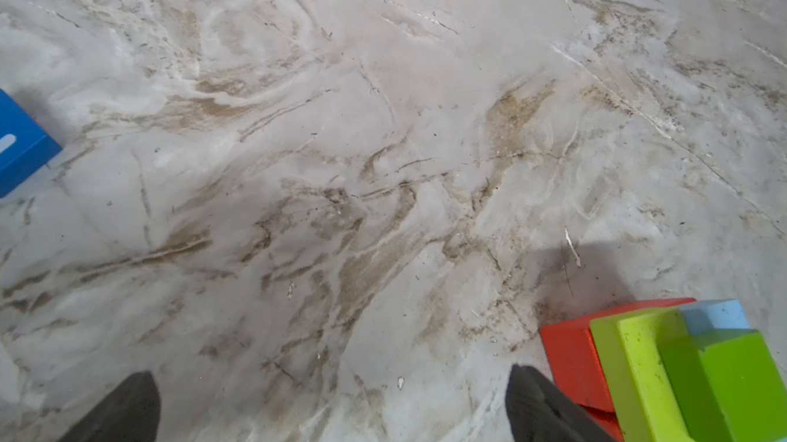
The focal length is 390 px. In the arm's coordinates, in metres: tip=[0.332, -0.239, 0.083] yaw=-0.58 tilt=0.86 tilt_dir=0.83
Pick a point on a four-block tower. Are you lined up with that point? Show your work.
Four-block tower: pixel (661, 386)
Spot straight below the gripper: (298, 377)
Gap right in the picture ≈ 0.125 m
Gap up in the picture ≈ -0.002 m
Picture right, in the arm's axes = (cos(yaw), sin(yaw)) = (cos(-0.58), sin(-0.58)) = (0.836, -0.548)
Picture up, in the arm's axes = (-sin(yaw), cos(yaw)) = (0.548, 0.836)
Move = gap right × picture right + gap up × picture up = 0.125 × (0.836, -0.548) + (-0.002) × (0.548, 0.836) = (0.103, -0.070) m
Goal = tip + move = (0.332, -0.239) + (0.103, -0.070) = (0.435, -0.309) m
Length of the move = √(0.103² + (-0.070)²) = 0.125 m
Lined up (within 0.02 m)? 0.125 ≥ 0.02, so no
